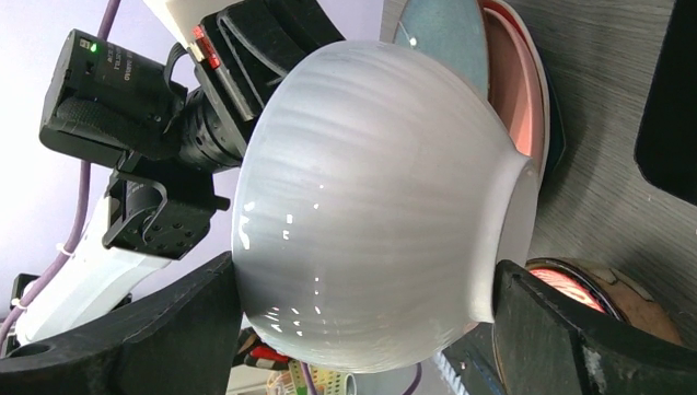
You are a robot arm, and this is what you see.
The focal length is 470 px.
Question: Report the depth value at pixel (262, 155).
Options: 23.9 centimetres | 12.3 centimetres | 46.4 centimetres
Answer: 12.3 centimetres

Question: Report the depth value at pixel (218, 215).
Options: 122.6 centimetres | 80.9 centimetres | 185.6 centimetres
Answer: 80.9 centimetres

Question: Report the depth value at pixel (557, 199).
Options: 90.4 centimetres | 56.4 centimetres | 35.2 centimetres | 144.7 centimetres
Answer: 35.2 centimetres

